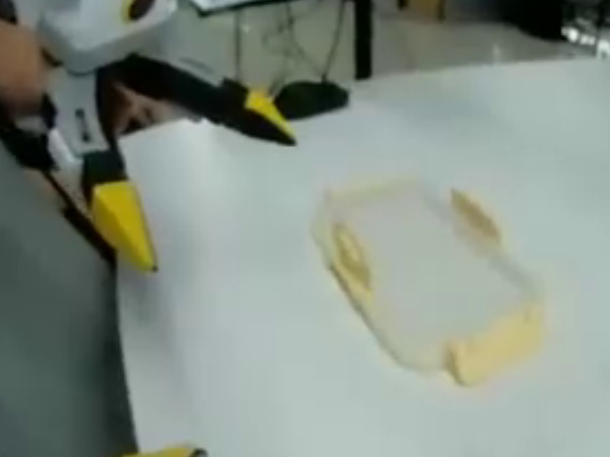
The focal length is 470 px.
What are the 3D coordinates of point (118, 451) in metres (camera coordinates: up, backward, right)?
(-0.121, -0.230, -0.112)

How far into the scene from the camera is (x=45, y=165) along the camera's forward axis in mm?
249

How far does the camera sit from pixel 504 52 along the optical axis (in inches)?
137.11

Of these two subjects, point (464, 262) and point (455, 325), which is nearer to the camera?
point (455, 325)

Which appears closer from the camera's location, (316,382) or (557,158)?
(316,382)

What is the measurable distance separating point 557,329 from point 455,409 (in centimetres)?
8.9

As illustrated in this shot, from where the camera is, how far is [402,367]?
248 mm

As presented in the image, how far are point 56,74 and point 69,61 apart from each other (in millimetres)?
12

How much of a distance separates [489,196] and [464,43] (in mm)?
3898

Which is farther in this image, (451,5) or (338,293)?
(451,5)

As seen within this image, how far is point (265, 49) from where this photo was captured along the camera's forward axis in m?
1.04

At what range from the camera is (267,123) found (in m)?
0.31

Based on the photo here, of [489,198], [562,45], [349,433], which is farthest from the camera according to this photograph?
[562,45]

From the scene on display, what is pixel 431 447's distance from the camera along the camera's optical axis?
0.671 feet

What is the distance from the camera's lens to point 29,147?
0.24 m

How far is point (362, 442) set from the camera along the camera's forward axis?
21.3 centimetres

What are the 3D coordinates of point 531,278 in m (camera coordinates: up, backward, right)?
(-0.034, -0.288, 0.151)

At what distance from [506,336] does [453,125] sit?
325mm

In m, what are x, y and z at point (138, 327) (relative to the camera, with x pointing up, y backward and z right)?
(-0.064, -0.297, -0.114)

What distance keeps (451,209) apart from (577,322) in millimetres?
148

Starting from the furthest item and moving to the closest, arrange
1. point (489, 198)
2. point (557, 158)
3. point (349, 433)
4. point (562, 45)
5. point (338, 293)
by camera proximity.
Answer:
point (562, 45) > point (557, 158) > point (489, 198) > point (338, 293) > point (349, 433)

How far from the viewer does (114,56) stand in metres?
0.26

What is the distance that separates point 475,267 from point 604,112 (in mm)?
420
